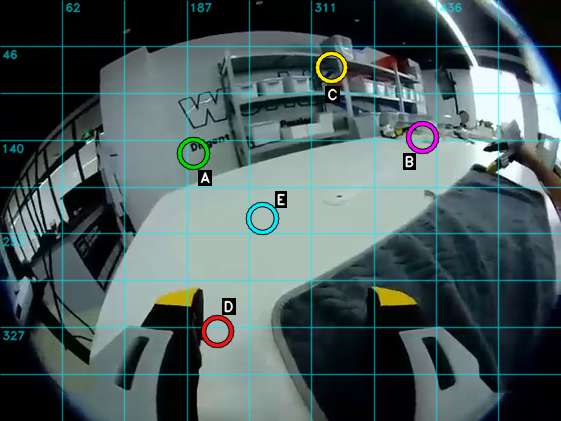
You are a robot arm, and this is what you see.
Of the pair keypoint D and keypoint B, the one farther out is keypoint B.
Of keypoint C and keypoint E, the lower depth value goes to keypoint E.
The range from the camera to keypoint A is 2143 mm.
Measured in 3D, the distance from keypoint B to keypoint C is 2454 mm.
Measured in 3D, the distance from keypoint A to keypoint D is 2447 mm.
